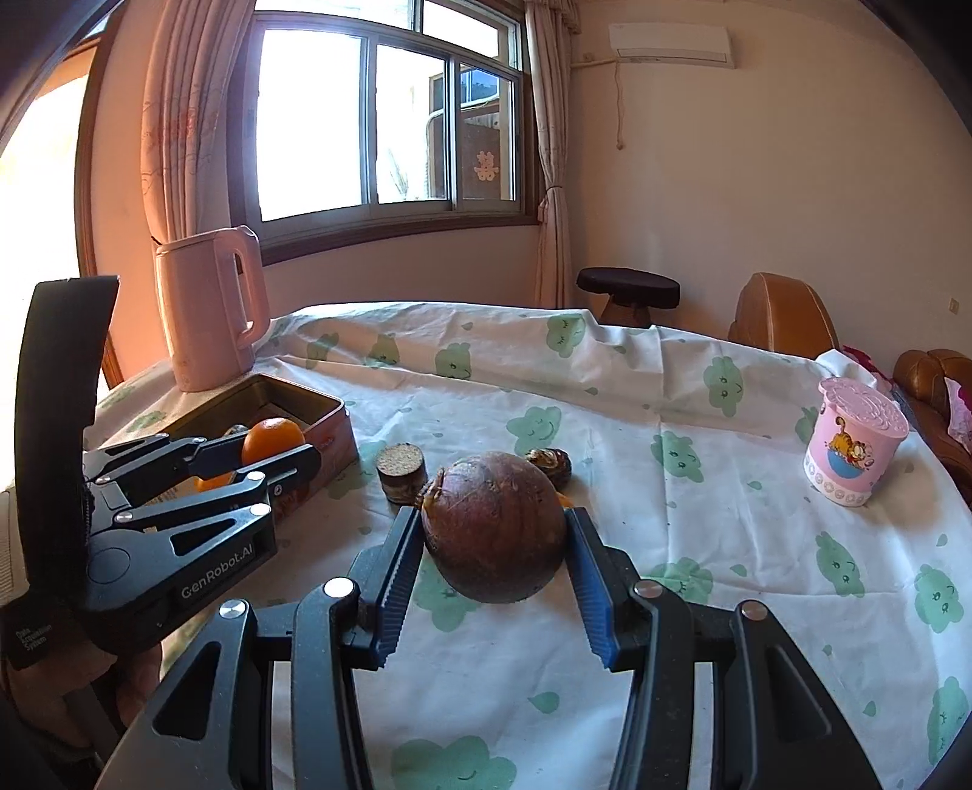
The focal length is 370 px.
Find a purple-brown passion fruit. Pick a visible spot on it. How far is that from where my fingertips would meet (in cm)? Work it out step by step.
Where the fingertips would meet: pixel (493, 521), depth ≈ 12.9 cm
Purple-brown passion fruit: pixel (496, 525), depth ≈ 9.7 cm
Forward = object depth − fingertip depth = 9.7 − 12.9 = -3.2 cm
Right of the fingertips ≈ 0.0 cm
Down from the fingertips ≈ -0.8 cm
Distance = √(forward² + right² + down²) = √((-3.2)² + 0.0² + (-0.8)²) = 3.3 cm
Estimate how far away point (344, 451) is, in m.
0.27
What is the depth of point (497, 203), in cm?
191.2
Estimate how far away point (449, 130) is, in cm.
145.6
